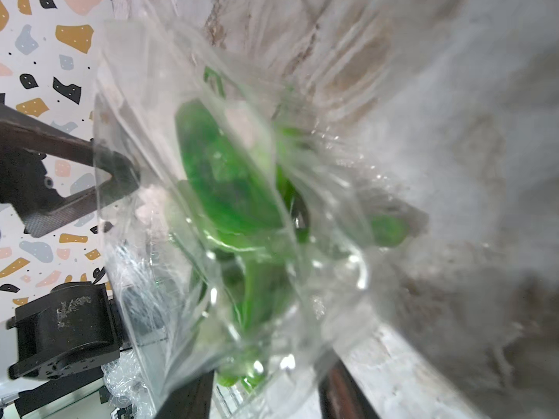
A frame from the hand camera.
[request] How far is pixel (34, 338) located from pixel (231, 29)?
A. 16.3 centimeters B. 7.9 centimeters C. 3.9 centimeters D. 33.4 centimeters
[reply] D.
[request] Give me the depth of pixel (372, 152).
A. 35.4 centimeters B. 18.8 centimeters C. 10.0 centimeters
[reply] C.
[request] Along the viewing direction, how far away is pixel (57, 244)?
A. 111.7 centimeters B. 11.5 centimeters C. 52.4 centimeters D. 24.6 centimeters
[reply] C.
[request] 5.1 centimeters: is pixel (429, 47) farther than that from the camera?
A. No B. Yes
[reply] B.
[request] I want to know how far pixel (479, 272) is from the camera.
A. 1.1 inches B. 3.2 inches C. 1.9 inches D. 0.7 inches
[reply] B.
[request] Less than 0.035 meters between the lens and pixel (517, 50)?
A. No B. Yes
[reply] A.
